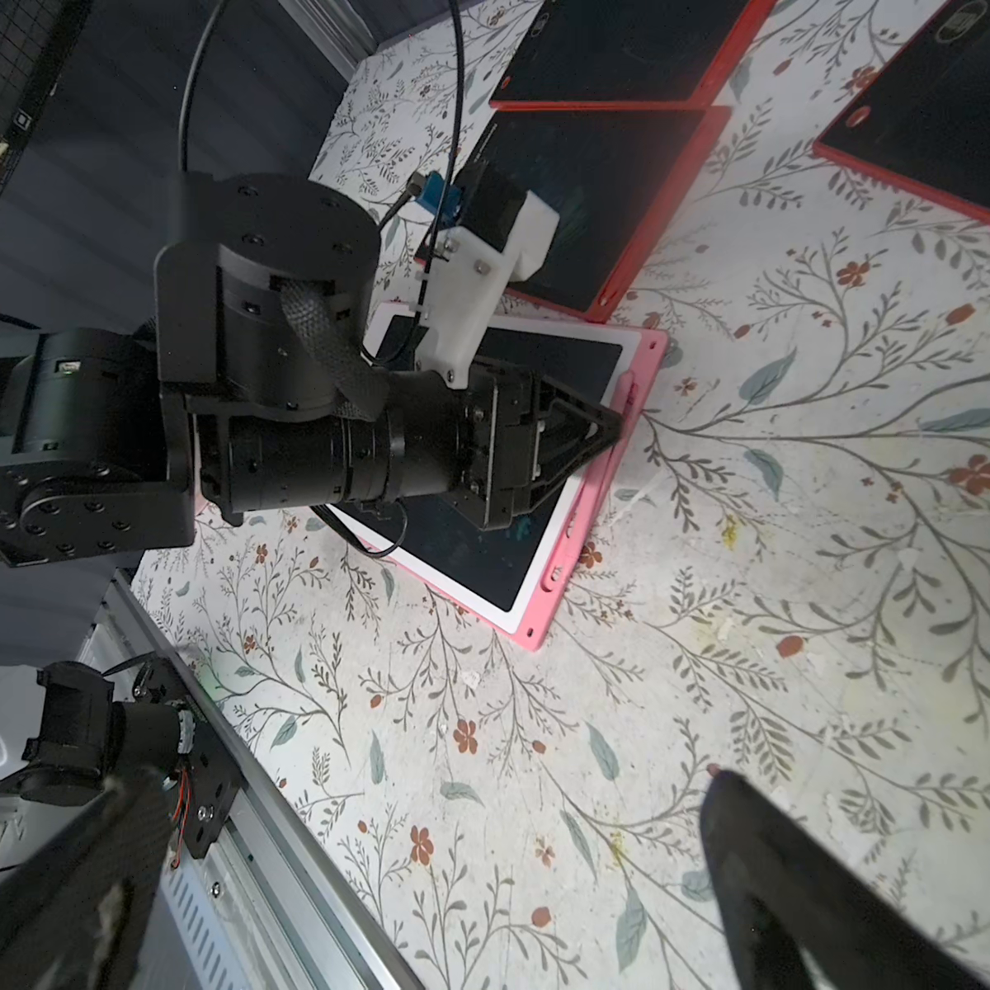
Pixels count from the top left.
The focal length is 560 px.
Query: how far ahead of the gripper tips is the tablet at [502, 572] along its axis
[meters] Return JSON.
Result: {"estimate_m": 0.219}
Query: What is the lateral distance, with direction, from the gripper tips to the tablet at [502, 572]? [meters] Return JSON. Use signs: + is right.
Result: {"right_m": 0.037}
